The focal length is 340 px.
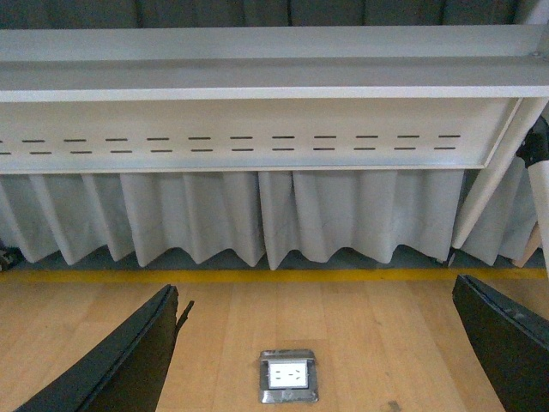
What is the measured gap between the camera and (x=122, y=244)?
956 millimetres

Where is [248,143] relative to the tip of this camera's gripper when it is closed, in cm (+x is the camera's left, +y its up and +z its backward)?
(6.7, 16.9, -65.6)

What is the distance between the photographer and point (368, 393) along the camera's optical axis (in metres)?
0.68

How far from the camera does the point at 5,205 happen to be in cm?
88.9

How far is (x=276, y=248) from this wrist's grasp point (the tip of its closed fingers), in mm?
825

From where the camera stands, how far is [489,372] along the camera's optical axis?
0.287 feet

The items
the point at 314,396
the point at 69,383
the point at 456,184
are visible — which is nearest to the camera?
the point at 69,383

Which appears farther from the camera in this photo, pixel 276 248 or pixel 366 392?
pixel 276 248

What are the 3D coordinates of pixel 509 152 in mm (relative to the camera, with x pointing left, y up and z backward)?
(-498, 123, -718)

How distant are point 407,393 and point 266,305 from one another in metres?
0.36

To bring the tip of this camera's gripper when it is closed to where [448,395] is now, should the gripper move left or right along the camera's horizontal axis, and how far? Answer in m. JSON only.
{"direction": "right", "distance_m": 0.327}

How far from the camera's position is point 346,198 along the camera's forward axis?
91.6 cm

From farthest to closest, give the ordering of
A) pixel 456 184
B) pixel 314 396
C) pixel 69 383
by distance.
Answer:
pixel 456 184 → pixel 314 396 → pixel 69 383

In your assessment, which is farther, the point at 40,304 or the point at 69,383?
the point at 40,304

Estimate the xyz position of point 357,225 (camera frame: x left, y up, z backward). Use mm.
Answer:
(-230, -42, -956)

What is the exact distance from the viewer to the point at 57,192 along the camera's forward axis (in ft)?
2.83

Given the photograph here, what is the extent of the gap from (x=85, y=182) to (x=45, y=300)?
0.34 m

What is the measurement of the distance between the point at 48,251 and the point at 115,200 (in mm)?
285

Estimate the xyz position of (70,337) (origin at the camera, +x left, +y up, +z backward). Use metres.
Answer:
(0.480, -0.300, -0.795)

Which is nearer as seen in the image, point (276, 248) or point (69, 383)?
point (69, 383)

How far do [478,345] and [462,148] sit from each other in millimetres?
768

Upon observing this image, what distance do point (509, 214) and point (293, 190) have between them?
1.861 feet

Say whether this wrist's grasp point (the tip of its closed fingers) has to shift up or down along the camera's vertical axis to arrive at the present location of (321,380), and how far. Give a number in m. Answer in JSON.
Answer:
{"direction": "down", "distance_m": 0.325}

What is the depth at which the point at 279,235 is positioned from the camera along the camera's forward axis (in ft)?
2.99

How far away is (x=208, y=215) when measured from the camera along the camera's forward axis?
0.93 metres

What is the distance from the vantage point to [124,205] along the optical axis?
0.94 metres

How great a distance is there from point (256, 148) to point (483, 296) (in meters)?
0.70
